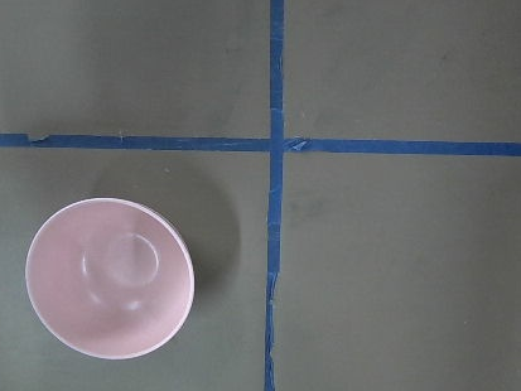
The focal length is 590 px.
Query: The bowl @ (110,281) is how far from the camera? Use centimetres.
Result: roughly 47.0 centimetres
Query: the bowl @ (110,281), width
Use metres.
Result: roughly 0.116 metres
